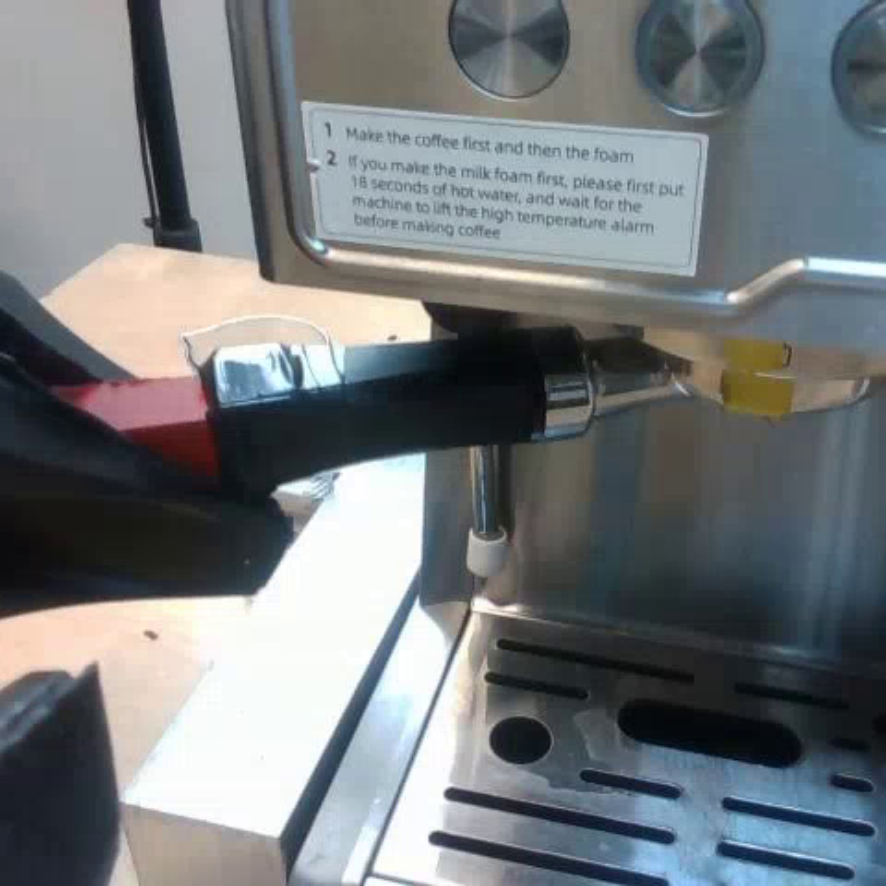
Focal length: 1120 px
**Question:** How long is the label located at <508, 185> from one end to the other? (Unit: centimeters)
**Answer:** 6.9 centimeters

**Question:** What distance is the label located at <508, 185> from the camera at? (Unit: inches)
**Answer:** 7.6 inches

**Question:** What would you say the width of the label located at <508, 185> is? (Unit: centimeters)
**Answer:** 2.4 centimeters

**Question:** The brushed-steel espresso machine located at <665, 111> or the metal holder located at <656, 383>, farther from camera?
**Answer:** The metal holder

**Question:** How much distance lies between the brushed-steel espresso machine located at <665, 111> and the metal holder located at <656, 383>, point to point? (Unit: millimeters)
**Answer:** 88 millimeters

